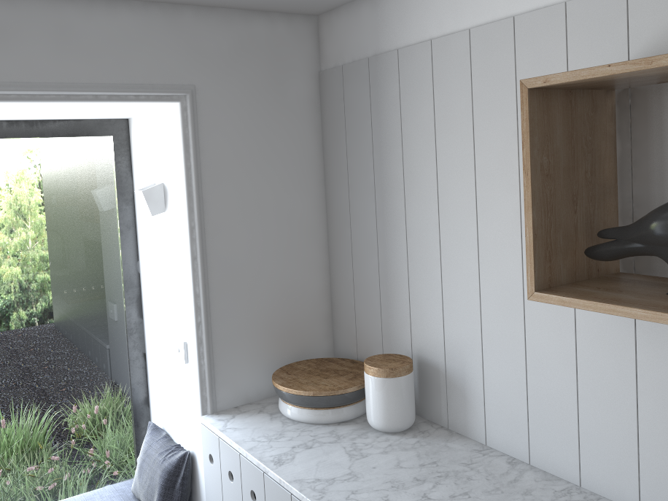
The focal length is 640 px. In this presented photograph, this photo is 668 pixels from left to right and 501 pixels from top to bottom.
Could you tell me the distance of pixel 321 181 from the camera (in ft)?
8.05

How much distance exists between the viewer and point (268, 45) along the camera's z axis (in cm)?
227

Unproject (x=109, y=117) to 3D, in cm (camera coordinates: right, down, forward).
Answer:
(-88, -52, 246)

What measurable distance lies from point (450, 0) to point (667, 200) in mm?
838

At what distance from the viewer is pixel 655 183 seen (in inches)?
55.7

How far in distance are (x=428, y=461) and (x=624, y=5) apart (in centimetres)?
126

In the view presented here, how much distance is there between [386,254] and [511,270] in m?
0.53

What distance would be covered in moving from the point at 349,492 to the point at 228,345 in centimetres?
77

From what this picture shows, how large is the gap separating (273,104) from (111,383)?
1.33 meters

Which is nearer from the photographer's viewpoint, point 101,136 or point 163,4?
point 163,4

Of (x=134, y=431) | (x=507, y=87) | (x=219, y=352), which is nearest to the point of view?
(x=507, y=87)

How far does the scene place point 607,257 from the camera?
1357mm

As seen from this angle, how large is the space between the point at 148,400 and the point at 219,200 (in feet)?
3.42

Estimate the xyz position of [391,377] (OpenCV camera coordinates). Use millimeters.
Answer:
(176, 383, 1999)

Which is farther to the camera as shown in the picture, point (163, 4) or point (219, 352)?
point (219, 352)

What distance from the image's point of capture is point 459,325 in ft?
6.44

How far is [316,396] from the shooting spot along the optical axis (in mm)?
2100

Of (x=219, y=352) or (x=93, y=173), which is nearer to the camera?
(x=219, y=352)

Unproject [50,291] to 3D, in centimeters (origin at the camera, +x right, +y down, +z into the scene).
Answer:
(-111, 16, 249)

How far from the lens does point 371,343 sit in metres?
2.34

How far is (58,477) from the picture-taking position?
2.57 m

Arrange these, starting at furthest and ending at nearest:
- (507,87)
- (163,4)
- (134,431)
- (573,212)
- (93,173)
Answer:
1. (134,431)
2. (93,173)
3. (163,4)
4. (507,87)
5. (573,212)

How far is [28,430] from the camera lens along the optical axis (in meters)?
2.49
